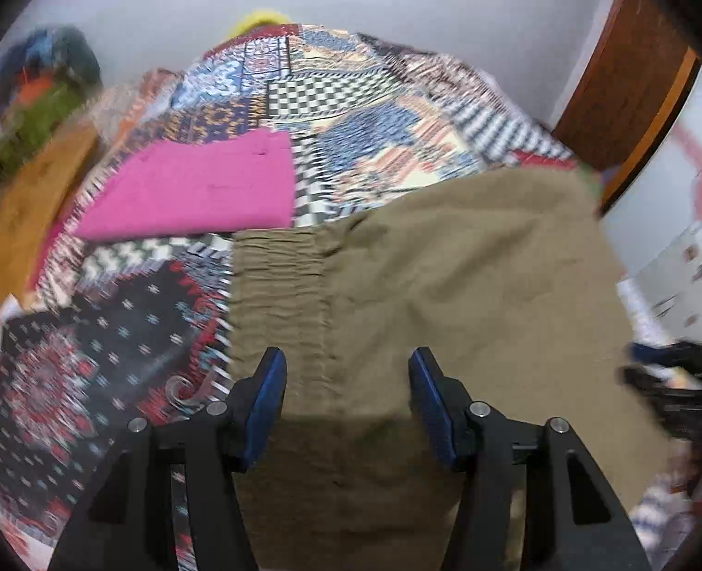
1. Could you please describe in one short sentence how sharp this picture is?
The picture is somewhat soft, with noticeable blur toward the edges and background.
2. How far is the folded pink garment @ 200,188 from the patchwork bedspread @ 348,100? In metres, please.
0.269 metres
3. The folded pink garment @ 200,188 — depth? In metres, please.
0.228 metres
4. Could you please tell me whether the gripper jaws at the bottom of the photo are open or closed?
Open
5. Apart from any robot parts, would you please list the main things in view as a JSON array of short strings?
["olive-brown fabric item", "pink cloth", "patchwork bedspread", "wall"]
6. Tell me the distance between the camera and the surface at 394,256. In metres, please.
0.162 metres
